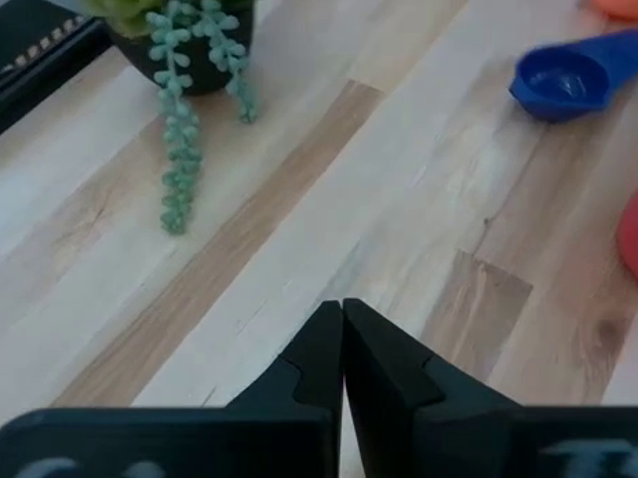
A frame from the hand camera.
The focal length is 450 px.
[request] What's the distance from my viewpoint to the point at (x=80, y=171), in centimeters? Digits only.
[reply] 29
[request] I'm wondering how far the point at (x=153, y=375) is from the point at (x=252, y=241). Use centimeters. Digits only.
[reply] 9
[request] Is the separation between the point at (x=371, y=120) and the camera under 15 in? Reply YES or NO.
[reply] YES
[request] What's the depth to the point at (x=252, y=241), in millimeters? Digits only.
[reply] 254
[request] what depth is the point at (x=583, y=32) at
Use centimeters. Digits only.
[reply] 32
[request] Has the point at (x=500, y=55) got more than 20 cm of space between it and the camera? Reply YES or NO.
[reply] YES
